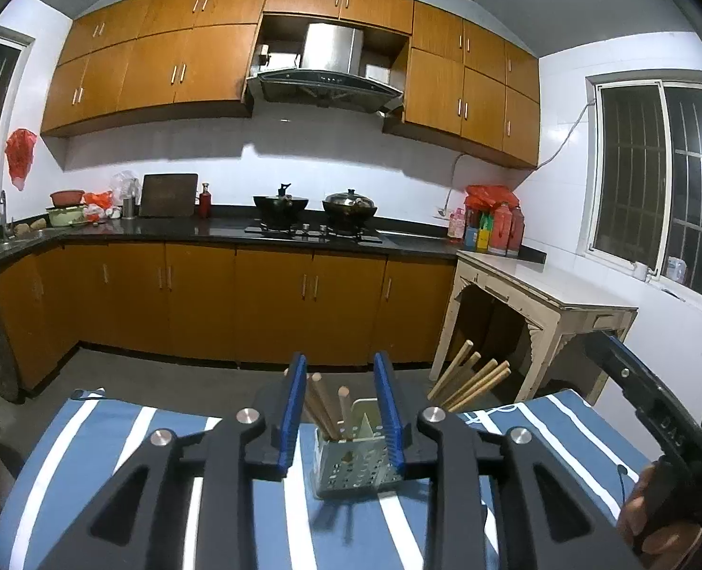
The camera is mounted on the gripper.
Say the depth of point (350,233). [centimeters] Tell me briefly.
The depth is 163 centimetres.

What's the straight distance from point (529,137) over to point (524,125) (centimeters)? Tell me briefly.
Approximately 10 centimetres.

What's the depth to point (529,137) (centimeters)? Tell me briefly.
About 163 centimetres from the camera.

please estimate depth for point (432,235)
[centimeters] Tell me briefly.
Close to 209 centimetres.

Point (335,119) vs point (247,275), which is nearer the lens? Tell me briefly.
Point (247,275), by the look of it.

